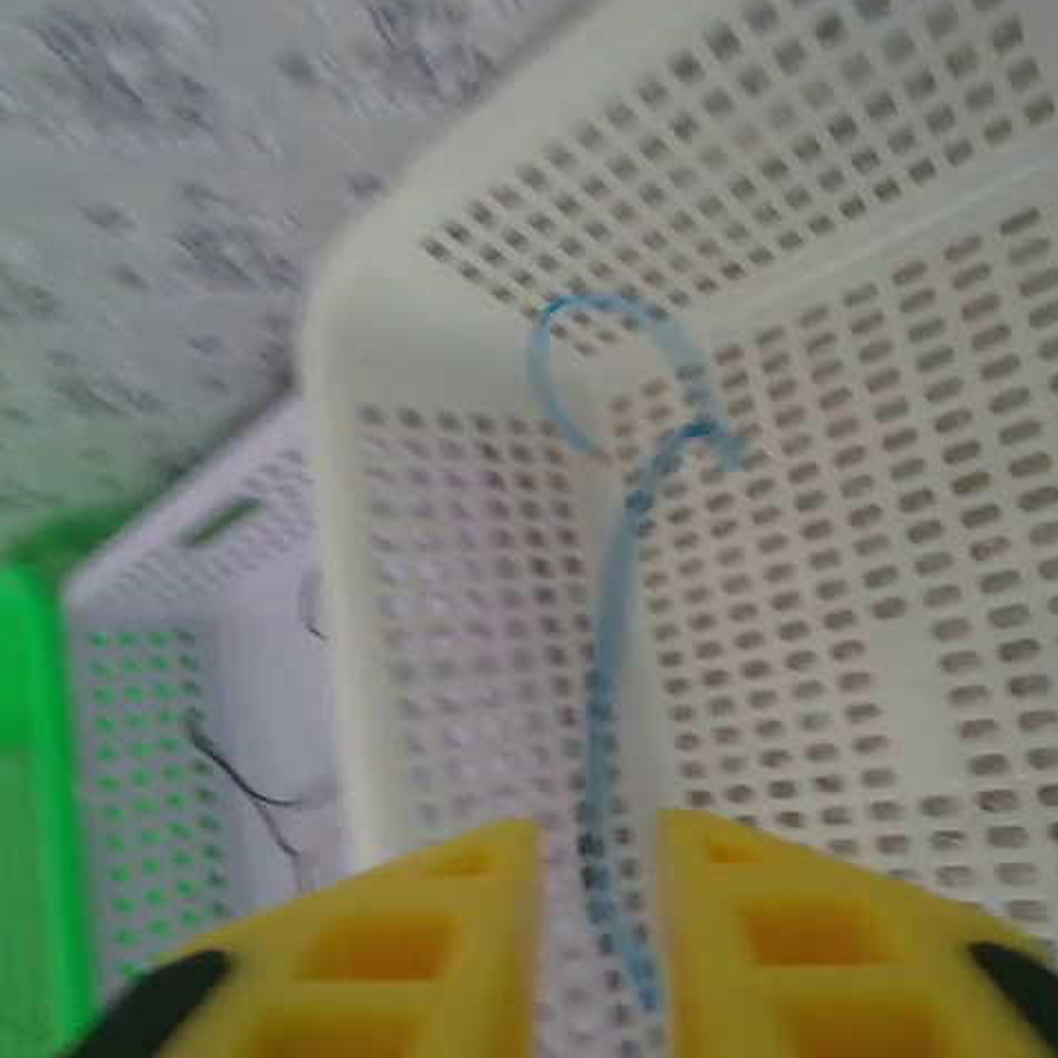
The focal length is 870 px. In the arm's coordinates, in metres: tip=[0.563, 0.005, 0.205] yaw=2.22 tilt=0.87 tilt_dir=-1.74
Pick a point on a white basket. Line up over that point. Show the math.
White basket: at (957, 646)
Going straight down, the gripper lands at: (1019, 726)
Gap right in the picture ≈ -0.015 m
Gap up in the picture ≈ 0.021 m
Picture right, in the arm's axes = (cos(yaw), sin(yaw)) = (cos(2.22), sin(2.22)) = (-0.605, 0.797)
Picture up, in the arm's axes = (-sin(yaw), cos(yaw)) = (-0.797, -0.605)
Move = gap right * picture right + gap up * picture up = -0.015 * (-0.605, 0.797) + 0.021 * (-0.797, -0.605) = (-0.008, -0.025) m
Goal = tip + move = (0.563, 0.005) + (-0.008, -0.025) = (0.555, -0.020) m
Length of the move = sqrt((-0.008)^2 + (-0.025)^2) = 0.026 m
Lined up to begin with (within 0.02 m)? 0.026 >= 0.02, so no
